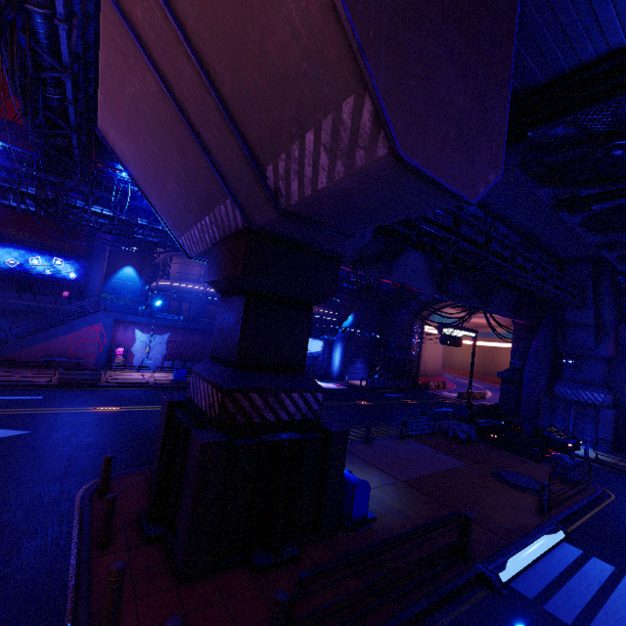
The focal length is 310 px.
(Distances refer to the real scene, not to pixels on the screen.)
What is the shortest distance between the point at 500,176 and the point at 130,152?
10019mm

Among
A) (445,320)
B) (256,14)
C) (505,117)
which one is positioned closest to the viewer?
(256,14)

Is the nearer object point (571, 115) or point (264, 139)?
point (264, 139)

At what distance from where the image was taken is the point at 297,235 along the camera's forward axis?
743 cm

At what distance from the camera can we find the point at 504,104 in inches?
201

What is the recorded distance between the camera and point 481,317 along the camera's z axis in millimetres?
54719

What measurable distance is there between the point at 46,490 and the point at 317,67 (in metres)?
12.0

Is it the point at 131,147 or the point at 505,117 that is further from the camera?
the point at 131,147

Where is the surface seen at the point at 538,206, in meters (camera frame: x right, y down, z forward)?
(10.96, -5.16, 15.22)

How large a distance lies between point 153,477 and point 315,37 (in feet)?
35.1

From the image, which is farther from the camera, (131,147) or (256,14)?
(131,147)

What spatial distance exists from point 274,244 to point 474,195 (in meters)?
4.61

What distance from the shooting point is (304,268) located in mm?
8328

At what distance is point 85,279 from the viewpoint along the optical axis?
3519 centimetres

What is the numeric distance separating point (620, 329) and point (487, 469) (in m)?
17.7

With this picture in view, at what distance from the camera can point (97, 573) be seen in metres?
6.06

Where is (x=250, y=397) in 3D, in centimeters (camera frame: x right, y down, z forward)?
(-149, 204, 753)

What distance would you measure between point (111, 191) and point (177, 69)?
18048 mm

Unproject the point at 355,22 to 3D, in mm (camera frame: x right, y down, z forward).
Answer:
(440, -3000, 3238)

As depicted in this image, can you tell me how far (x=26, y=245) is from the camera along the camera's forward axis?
32844 mm

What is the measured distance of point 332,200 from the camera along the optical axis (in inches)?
207

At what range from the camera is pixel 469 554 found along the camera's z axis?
8.17m

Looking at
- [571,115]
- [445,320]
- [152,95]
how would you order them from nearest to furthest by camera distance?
[152,95]
[571,115]
[445,320]
